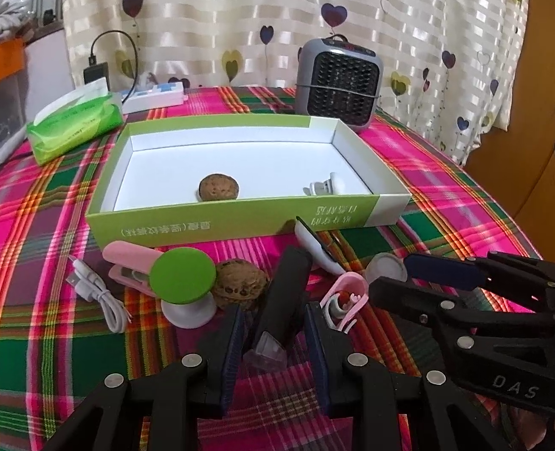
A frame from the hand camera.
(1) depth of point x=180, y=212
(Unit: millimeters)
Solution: 148mm.
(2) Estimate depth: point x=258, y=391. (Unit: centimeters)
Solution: 11.0cm.
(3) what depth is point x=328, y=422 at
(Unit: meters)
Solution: 0.101m.
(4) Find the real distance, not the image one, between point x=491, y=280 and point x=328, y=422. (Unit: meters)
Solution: 0.130m.
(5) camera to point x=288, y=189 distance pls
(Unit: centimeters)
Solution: 23.0cm.
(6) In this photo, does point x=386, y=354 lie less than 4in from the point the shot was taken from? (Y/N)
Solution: N.
